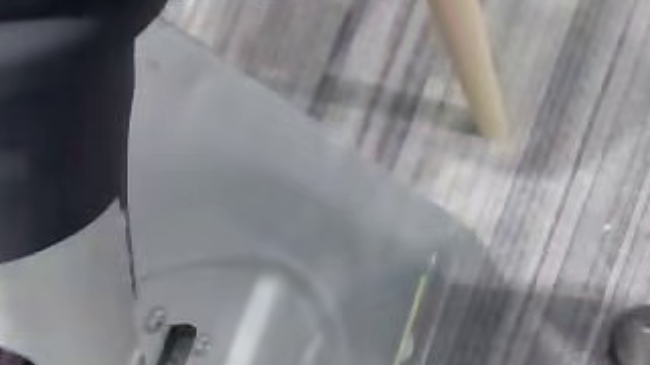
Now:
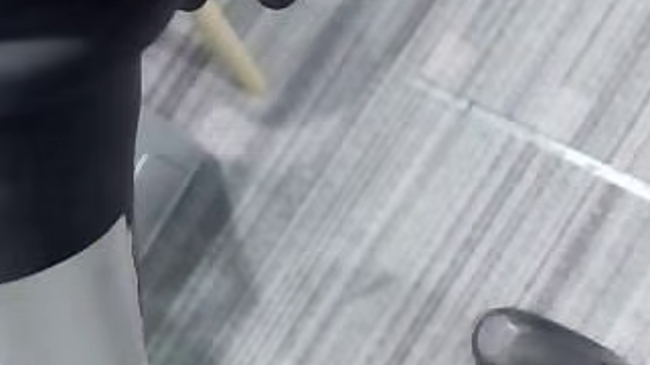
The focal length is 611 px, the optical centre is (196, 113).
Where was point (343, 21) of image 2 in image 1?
[586, 25]
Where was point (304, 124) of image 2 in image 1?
[580, 164]
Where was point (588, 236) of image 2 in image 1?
out of view
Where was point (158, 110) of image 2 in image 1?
[371, 179]
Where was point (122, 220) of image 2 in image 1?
on the gripper
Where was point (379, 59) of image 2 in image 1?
out of view
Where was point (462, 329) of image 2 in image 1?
out of view
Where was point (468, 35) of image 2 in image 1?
out of view
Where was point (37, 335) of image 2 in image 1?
on the gripper
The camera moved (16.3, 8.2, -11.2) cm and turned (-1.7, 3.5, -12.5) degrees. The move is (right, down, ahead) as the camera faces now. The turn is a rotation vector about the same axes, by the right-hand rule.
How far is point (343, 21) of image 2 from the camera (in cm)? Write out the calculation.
Match in image 1: (586, 25)
Lens distortion: small
With the camera's turn undone = (586, 25) rotated by (1.7, -3.5, 12.5) degrees = (548, 90)
Parallax in x = 548 - 343 = 205 px
Pixels from centre = 548 - 196 = 352 px
Depth = (focal length * move right - pixels from centre * move ahead) / parallax = (611 * 16.3 - 352 * (-11.2)) / 205 = (9959.3 - (-3942.4)) / 205 = 13901.7 / 205 = 67.8 cm
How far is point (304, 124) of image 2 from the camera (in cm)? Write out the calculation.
Match in image 1: (580, 164)
Lens distortion: small
With the camera's turn undone = (580, 164) rotated by (1.7, -3.5, 12.5) degrees = (512, 219)
Parallax in x = 512 - 304 = 208 px
Pixels from centre = 512 - 196 = 316 px
Depth = (focal length * move right - pixels from centre * move ahead) / parallax = (611 * 16.3 - 316 * (-11.2)) / 208 = (9959.3 - (-3539.2)) / 208 = 13498.5 / 208 = 64.9 cm
